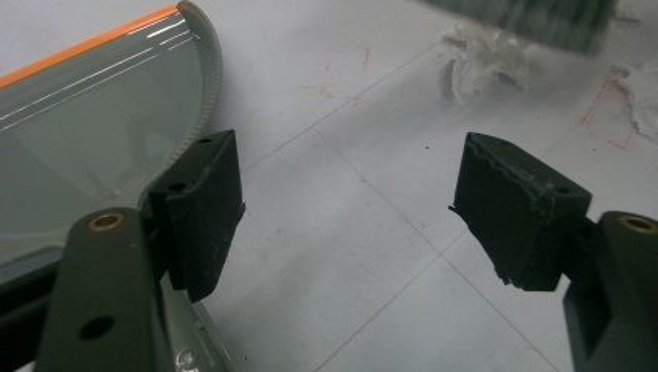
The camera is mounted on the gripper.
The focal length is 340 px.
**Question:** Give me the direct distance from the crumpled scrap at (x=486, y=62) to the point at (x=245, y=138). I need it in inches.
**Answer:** ~5.9 inches

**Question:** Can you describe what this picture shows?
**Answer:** Two dark gripper fingers are held over a white surface marked with thin lines, with a clear plastic item with an orange edge on the left, and crumpled white paper and a blurry bristly object at the upper right.

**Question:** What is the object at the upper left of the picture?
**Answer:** It is a clear, greyish plastic dustpan-like item with an orange strip along its edge.

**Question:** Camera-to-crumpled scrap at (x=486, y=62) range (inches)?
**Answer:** It's 8.0 inches away.

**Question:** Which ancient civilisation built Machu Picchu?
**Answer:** Machu Picchu was built by the Inca civilisation.

